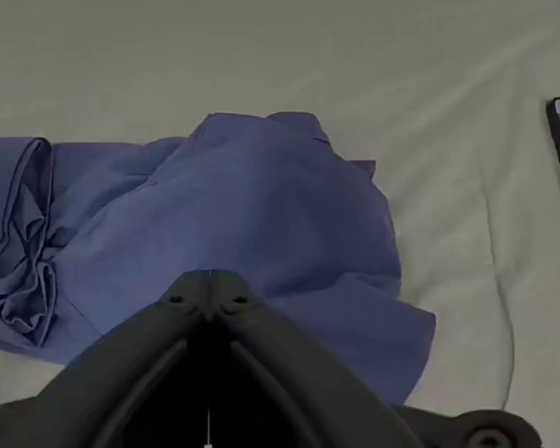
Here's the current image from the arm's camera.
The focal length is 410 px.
Operator: please estimate depth for the spot at pixel x=95, y=72
Use cm.
Robot: approx. 32 centimeters
Operator: please estimate depth for the spot at pixel x=351, y=135
Use cm.
Robot: approx. 30 centimeters
Operator: please estimate depth for the spot at pixel x=446, y=163
Use cm.
Robot: approx. 29 centimeters
Operator: please estimate depth for the spot at pixel x=286, y=375
Use cm.
Robot: approx. 7 centimeters
Operator: please estimate depth for the spot at pixel x=473, y=90
Use cm.
Robot: approx. 32 centimeters
